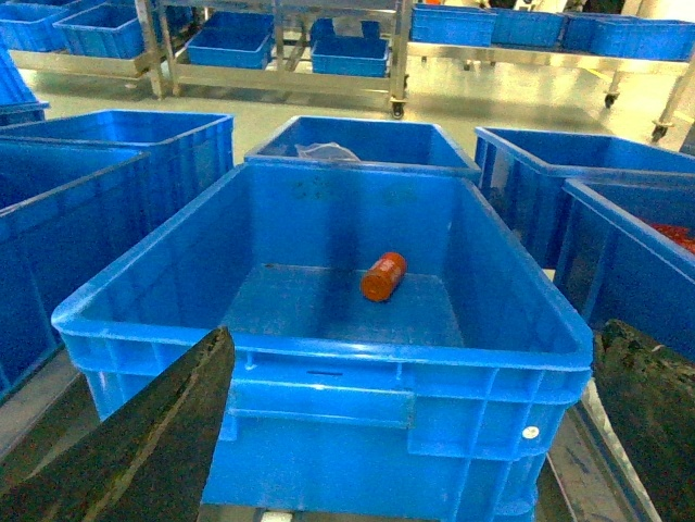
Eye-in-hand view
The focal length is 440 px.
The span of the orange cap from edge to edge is 4.4 cm.
